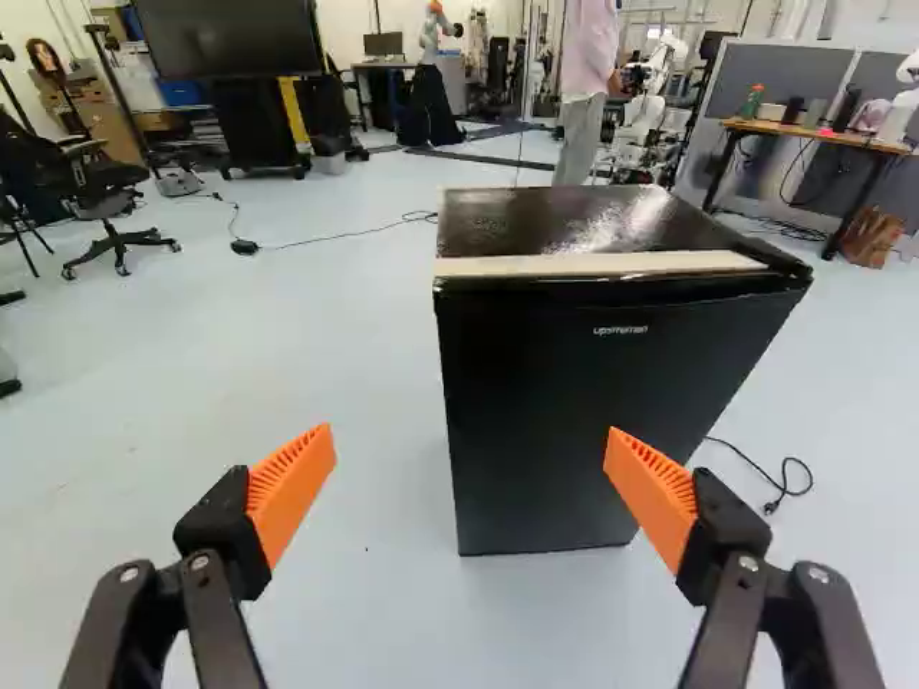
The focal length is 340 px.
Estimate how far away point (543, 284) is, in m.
0.414
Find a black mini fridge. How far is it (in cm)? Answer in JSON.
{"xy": [598, 307], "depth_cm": 42.2}
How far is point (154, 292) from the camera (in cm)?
199.5
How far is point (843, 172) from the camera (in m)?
2.296
